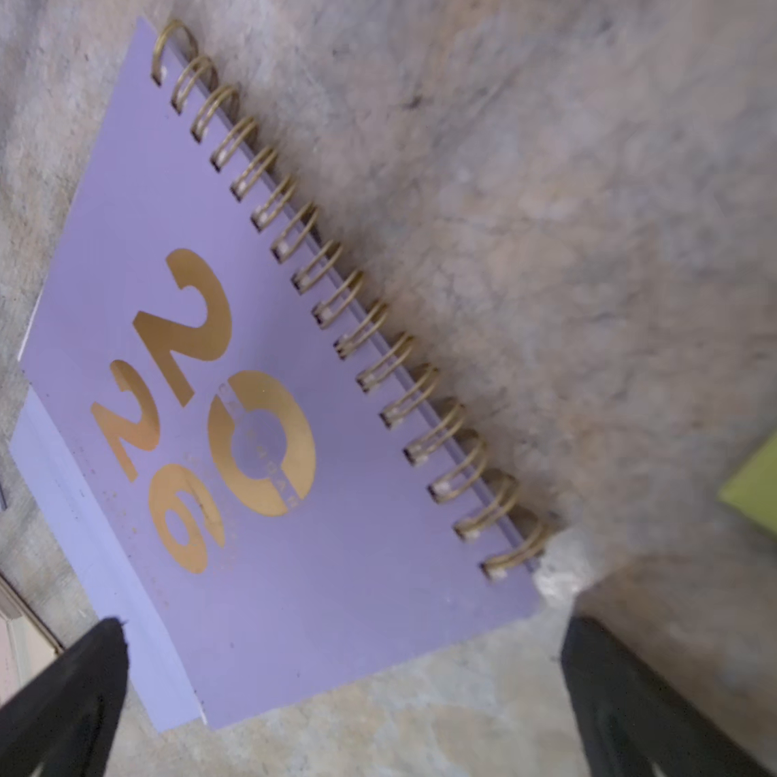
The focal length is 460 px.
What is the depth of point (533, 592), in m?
0.092
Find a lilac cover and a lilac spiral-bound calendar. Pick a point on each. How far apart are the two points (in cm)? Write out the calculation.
Lilac cover: pixel (340, 588), depth ≈ 12.0 cm
Lilac spiral-bound calendar: pixel (326, 542), depth ≈ 11.9 cm
Offset in the image plane ≈ 1.2 cm
Depth offset = 12.0 − 11.9 = 0.1 cm
Distance = √(offset in the image plane² + depth offset²) = √(1.2² + 0.1²) = 1.2 cm
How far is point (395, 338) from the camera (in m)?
0.105
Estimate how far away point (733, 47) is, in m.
0.065
